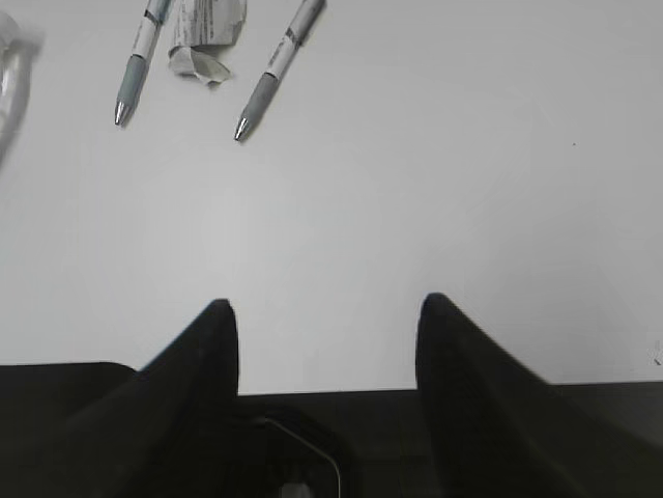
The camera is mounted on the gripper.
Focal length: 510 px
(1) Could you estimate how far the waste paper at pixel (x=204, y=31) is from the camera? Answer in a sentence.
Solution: The waste paper at pixel (x=204, y=31) has a depth from the camera of 0.368 m.
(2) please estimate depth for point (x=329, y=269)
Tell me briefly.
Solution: The z-distance from the camera to point (x=329, y=269) is 0.343 m.
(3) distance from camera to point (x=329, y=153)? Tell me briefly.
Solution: The depth of point (x=329, y=153) is 0.363 m.
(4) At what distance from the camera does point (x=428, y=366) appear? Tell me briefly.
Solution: The picture puts point (x=428, y=366) at a depth of 0.111 m.
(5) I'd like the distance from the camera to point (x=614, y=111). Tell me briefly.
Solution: The distance from the camera to point (x=614, y=111) is 0.357 m.
